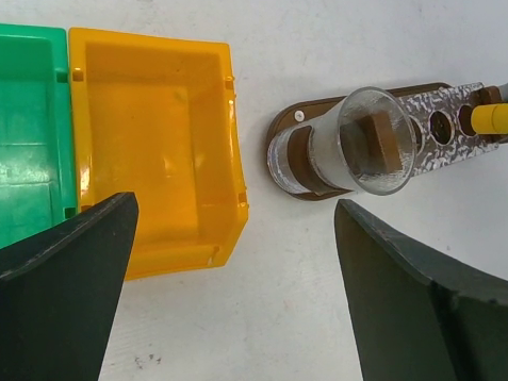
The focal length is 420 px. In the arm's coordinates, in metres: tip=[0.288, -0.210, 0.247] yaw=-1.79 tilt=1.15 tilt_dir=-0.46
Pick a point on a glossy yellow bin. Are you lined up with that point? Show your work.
Glossy yellow bin: pixel (154, 99)
Spot straight below the gripper: (114, 226)
Error right in the picture ≈ 0.026 m
Error up in the picture ≈ 0.112 m
Picture right, in the arm's axes = (cos(yaw), sin(yaw)) = (cos(-1.79), sin(-1.79)) = (-0.217, -0.976)
Picture up, in the arm's axes = (-sin(yaw), cos(yaw)) = (0.976, -0.217)
Move = error right × picture right + error up × picture up = 0.026 × (-0.217, -0.976) + 0.112 × (0.976, -0.217) = (0.104, -0.050) m
New position = tip + move = (0.288, -0.210) + (0.104, -0.050) = (0.392, -0.260) m
Distance to move = √(0.104² + (-0.050)²) = 0.115 m
Lined up (within 0.02 m)? 0.115 ≥ 0.02, so no
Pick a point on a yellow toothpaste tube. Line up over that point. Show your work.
Yellow toothpaste tube: pixel (490, 119)
Spot straight below the gripper: (114, 226)
Error right in the picture ≈ 0.324 m
Error up in the picture ≈ 0.107 m
Picture right, in the arm's axes = (cos(yaw), sin(yaw)) = (cos(-1.79), sin(-1.79)) = (-0.217, -0.976)
Picture up, in the arm's axes = (-sin(yaw), cos(yaw)) = (0.976, -0.217)
Move = error right × picture right + error up × picture up = 0.324 × (-0.217, -0.976) + 0.107 × (0.976, -0.217) = (0.034, -0.339) m
New position = tip + move = (0.288, -0.210) + (0.034, -0.339) = (0.322, -0.549) m
Distance to move = √(0.034² + (-0.339)²) = 0.341 m
Lined up before moving (within 0.02 m)? 0.341 ≥ 0.02, so no
